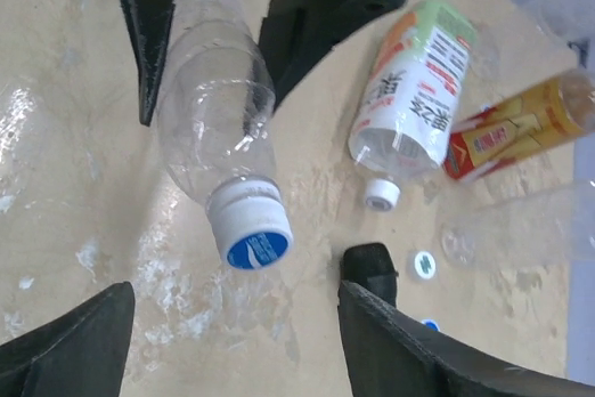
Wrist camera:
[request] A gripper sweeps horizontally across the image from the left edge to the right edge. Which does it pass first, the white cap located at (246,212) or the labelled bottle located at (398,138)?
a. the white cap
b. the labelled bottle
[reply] a.
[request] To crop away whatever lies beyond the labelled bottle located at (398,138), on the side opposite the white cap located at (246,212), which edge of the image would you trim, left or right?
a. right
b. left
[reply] a.
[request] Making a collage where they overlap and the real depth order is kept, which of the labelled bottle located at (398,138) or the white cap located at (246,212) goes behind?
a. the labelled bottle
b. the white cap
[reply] a.
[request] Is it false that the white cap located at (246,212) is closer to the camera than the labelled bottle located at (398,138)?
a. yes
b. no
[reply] b.
